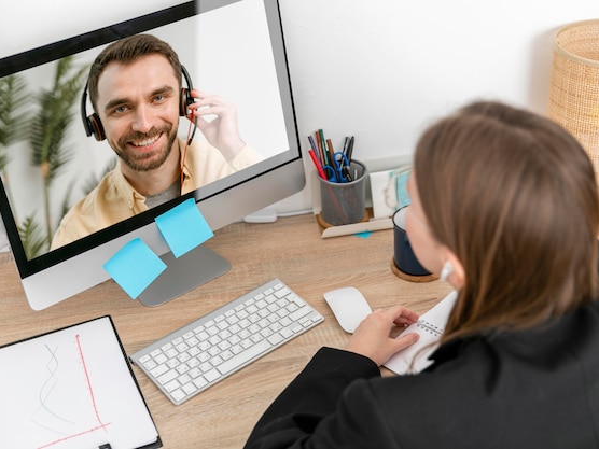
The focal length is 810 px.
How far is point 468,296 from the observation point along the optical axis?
0.88 m

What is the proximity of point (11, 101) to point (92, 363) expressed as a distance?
40cm

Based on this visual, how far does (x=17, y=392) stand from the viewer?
1.19m

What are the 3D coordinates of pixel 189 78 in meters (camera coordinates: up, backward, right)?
(0.23, -1.29, -0.18)

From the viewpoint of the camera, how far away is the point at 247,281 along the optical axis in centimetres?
141

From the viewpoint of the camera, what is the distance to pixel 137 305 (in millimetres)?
1370

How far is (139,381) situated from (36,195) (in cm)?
32

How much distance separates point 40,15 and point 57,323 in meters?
0.50

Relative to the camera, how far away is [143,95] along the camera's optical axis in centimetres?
125

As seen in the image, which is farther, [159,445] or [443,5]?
[443,5]

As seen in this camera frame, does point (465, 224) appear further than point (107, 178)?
No

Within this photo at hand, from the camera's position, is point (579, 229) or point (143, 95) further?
point (143, 95)

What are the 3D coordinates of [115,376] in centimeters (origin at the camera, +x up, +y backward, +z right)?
(-23, -121, -27)

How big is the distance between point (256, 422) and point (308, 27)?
27.6 inches

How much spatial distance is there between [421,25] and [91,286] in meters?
0.74

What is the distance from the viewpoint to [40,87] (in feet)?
3.85

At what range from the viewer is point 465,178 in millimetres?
815

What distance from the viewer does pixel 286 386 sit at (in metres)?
1.19

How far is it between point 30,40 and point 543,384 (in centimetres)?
96

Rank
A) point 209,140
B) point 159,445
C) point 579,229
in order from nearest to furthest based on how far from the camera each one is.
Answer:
point 579,229 < point 159,445 < point 209,140

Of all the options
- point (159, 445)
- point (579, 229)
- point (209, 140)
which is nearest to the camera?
point (579, 229)

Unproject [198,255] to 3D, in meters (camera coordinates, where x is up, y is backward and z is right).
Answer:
(-0.06, -1.48, -0.18)

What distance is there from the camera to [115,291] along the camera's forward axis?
1404mm
